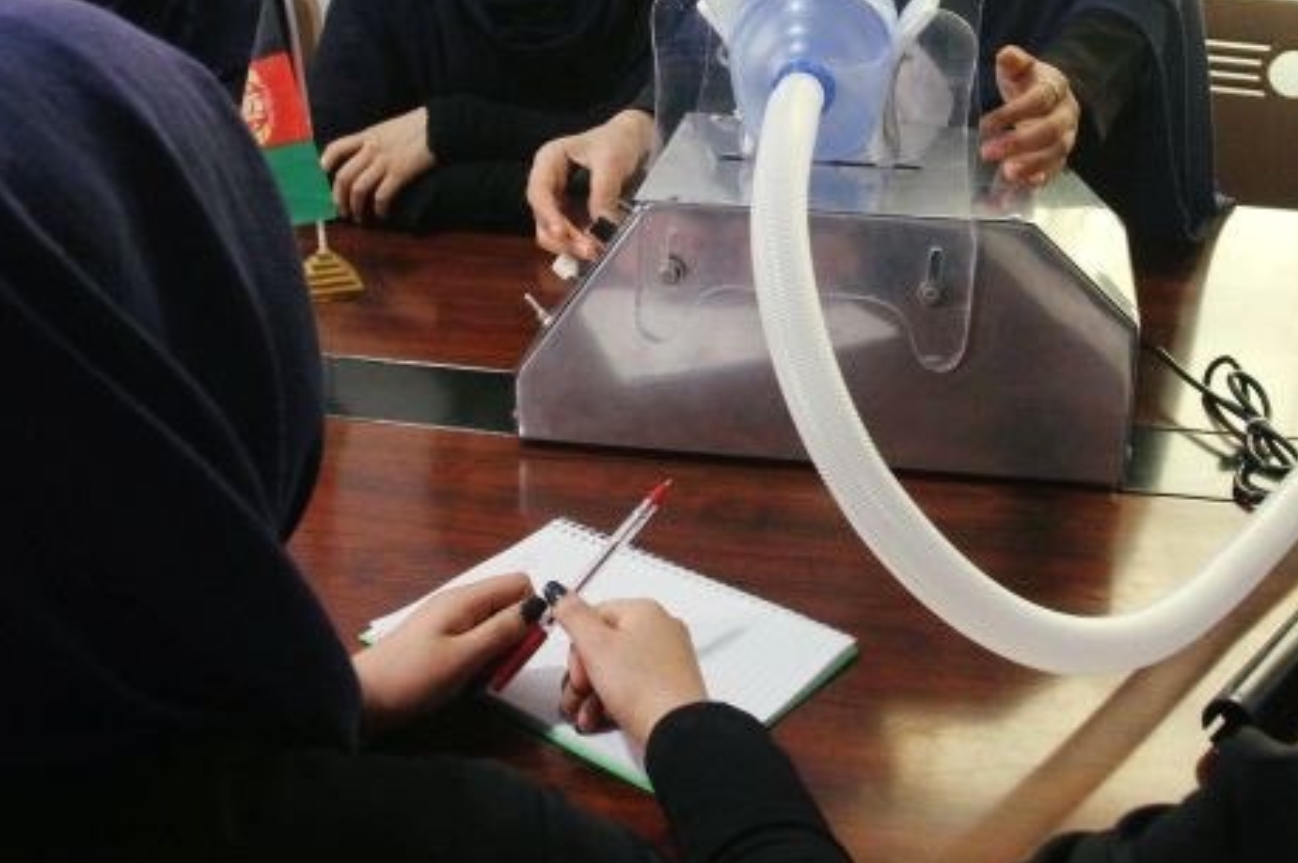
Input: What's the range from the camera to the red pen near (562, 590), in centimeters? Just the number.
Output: 113.6
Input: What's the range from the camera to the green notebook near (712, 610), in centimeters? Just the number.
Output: 114.5
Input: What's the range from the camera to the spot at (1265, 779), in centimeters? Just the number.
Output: 85.8
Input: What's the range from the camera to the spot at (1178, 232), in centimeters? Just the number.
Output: 170.0
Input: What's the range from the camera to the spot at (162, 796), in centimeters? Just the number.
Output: 82.9
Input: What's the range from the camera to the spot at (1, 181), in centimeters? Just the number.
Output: 79.0
